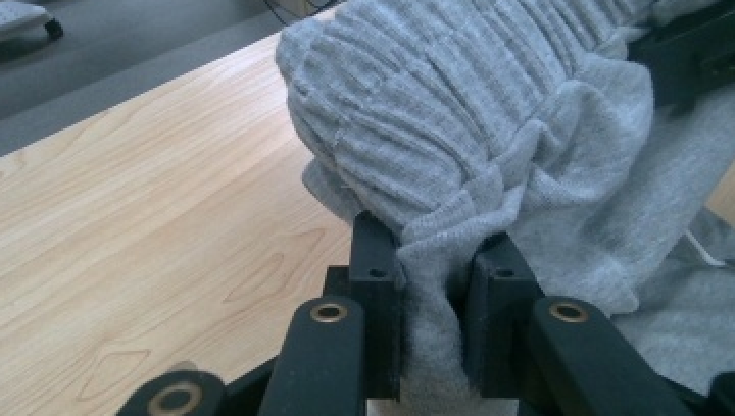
What distance is the surface at (x=96, y=27) from the camera at in mm? Roughly is fine. Return JSON.
Answer: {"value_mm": 1581}
Is the distance from the camera to the surface at (x=266, y=196) greater than the distance to the surface at (x=64, y=90)? Return JSON.
Answer: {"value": false}
How far back from the lens is the surface at (x=162, y=349) in mm? Roughly is fine. Return JSON.
Answer: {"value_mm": 197}
Of the two, the surface at (x=535, y=62) and the surface at (x=542, y=388), which is closest to the camera? Return JSON.
Answer: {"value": "surface at (x=542, y=388)"}
What's the z-distance of the surface at (x=623, y=107) from the camera in mm? Roughly is fine. Return JSON.
Answer: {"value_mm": 97}
The surface at (x=542, y=388) to the surface at (x=96, y=27), how far in mm? Roughly is fine. Return JSON.
Answer: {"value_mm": 1920}
What is the Euclidean distance between the surface at (x=535, y=62) and the surface at (x=266, y=196) in mm? Roughly is fine. Return JSON.
Answer: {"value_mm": 185}
I'm wondering how far the surface at (x=64, y=90) is from the surface at (x=623, y=107). I need it in mm. Roughly is fine. Return JSON.
Answer: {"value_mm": 1619}
